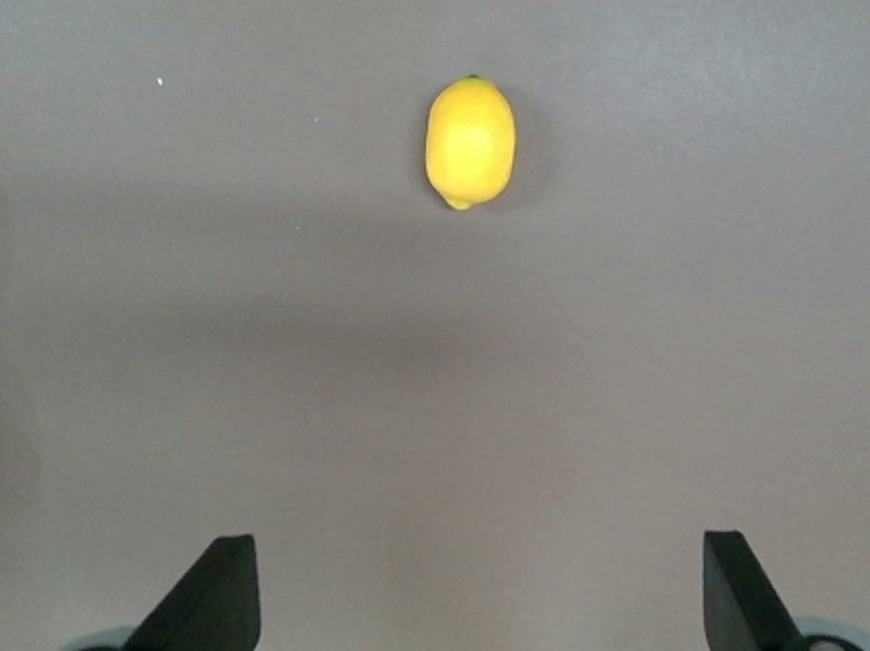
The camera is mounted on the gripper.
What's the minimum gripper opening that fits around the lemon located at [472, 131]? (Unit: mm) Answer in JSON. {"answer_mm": 60}
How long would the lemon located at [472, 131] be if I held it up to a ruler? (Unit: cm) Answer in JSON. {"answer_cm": 8.5}
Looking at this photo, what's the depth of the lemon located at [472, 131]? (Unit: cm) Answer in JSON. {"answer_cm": 49.7}
